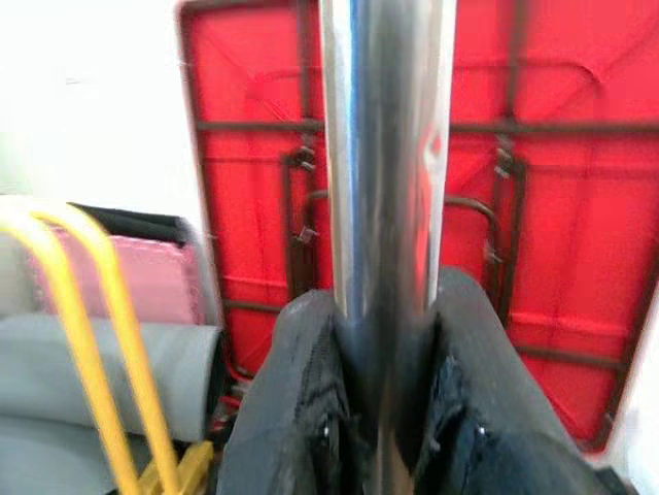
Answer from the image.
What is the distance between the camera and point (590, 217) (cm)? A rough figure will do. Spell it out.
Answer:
Seventy-one centimetres.
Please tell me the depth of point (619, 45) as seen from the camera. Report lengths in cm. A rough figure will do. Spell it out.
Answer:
Sixty-one centimetres.
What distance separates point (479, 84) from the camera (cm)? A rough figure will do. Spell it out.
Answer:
Sixty-nine centimetres.
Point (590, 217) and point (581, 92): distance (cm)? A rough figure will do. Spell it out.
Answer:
Twenty-one centimetres.
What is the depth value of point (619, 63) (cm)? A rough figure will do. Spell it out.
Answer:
Sixty-two centimetres.
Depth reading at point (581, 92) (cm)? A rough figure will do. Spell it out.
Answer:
Sixty-five centimetres.
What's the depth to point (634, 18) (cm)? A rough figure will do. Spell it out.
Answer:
Sixty centimetres.
